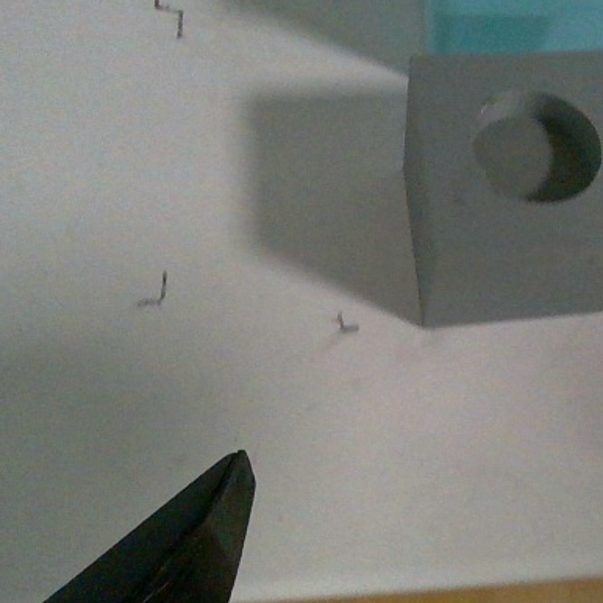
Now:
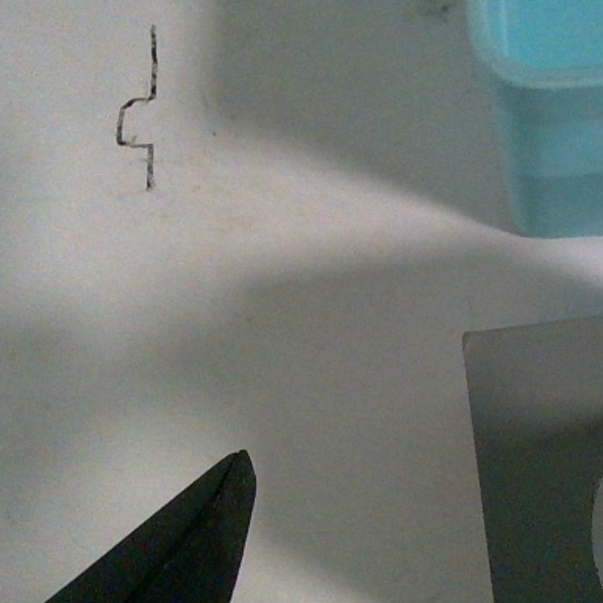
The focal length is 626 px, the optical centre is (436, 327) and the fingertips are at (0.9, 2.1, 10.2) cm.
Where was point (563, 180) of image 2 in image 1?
[462, 19]
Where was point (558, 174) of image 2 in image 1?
[459, 13]
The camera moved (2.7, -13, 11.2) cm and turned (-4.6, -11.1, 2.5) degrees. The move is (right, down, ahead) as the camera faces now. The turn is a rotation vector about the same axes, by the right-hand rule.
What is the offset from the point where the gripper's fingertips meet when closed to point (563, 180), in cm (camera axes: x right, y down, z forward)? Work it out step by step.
Same point in image 1: (462, 19)
Lens distortion: small
Without the rotation = (462, 19) rotated by (4.6, 11.1, -2.5) degrees = (574, -59)
Disparity in y = -59 - 180 = -239 px
Pixels from centre = -59 - 327 = -386 px
Depth = (focal length * move down - pixels from centre * move ahead) / disparity = (626 * (-13) - (-386) * 11.2) / (-239) = (-8138 - (-4323.2)) / (-239) = -3814.8 / (-239) = 16.0 cm
Right of the camera = (x - centre x) * depth / focal length = (563 - 436) * 16.0 / 626 = 3.2 cm
Down from the camera = (y - centre y) * depth / focal length = (180 - 327) * 16.0 / 626 = -3.8 cm
From the fingertips = (right, down, depth) - fingertips = (3.2, -3.8, 16.0) - (0.9, 2.1, 10.2) = (2.3, -5.9, 5.8) cm
Between the fingers? no
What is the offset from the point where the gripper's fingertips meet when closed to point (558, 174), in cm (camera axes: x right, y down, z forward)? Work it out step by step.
Same point in image 1: (459, 13)
Lens distortion: small
Without the rotation = (459, 13) rotated by (4.6, 11.1, -2.5) degrees = (571, -65)
Disparity in y = -65 - 174 = -239 px
Pixels from centre = -65 - 327 = -392 px
Depth = (focal length * move down - pixels from centre * move ahead) / disparity = (626 * (-13) - (-392) * 11.2) / (-239) = (-8138 - (-4390.4)) / (-239) = -3747.6 / (-239) = 15.7 cm
Right of the camera = (x - centre x) * depth / focal length = (558 - 436) * 15.7 / 626 = 3.1 cm
Down from the camera = (y - centre y) * depth / focal length = (174 - 327) * 15.7 / 626 = -3.8 cm
From the fingertips = (right, down, depth) - fingertips = (3.1, -3.8, 15.7) - (0.9, 2.1, 10.2) = (2.2, -5.9, 5.5) cm
Between the fingers? no
